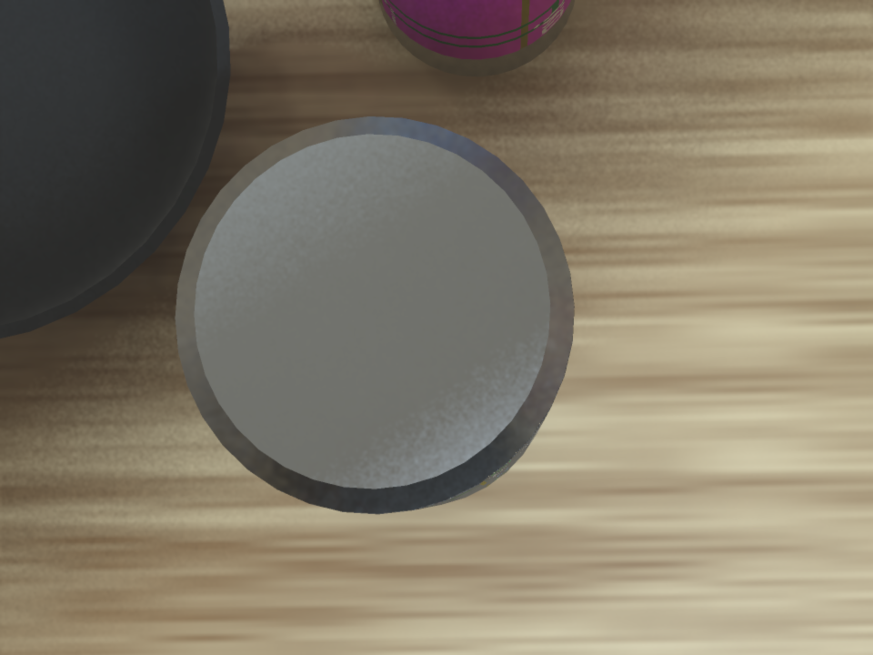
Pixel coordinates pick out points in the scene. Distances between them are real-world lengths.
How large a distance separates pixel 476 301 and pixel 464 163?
0.023 m

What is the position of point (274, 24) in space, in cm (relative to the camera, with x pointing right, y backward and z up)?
(-4.1, -37.2, 7.6)

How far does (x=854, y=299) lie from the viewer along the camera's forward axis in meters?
0.357

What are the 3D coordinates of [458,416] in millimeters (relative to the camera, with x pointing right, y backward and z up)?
(4, -237, -14)

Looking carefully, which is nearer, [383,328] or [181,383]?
[383,328]

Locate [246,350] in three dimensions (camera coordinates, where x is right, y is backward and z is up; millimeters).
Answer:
(-31, -239, -4)

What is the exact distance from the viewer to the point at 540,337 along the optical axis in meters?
0.238

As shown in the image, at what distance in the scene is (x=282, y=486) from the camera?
9.45 inches

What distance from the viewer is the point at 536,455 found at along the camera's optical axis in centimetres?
35.7

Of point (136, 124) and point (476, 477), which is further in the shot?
point (136, 124)

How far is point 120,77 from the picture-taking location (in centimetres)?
36.8

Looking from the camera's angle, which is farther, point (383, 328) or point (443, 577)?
point (443, 577)

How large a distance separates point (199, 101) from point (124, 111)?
29 mm

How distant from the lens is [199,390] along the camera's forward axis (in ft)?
0.792

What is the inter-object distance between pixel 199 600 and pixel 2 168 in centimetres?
11.7

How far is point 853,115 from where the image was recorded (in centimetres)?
36.2

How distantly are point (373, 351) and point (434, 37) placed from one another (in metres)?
0.126

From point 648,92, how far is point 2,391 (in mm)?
176

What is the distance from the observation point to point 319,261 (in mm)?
241

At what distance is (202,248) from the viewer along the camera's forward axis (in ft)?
0.796

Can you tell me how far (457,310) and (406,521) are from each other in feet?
0.421
